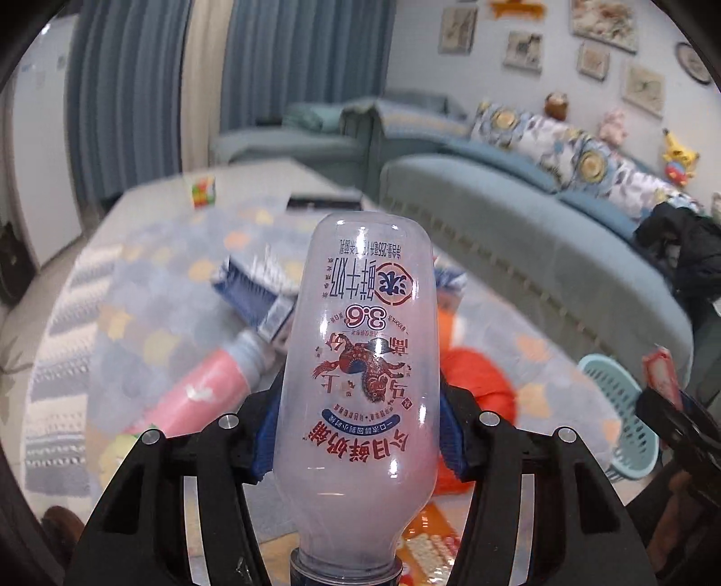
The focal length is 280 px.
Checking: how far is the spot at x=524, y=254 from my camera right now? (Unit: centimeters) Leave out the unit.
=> 80.7
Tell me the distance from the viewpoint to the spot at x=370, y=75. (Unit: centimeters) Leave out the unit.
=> 197.1
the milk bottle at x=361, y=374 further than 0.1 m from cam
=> No
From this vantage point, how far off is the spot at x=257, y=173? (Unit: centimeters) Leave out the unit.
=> 80.3
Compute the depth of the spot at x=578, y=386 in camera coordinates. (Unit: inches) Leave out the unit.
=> 9.9
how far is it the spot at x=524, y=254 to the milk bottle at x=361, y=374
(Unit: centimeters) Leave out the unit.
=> 93.0
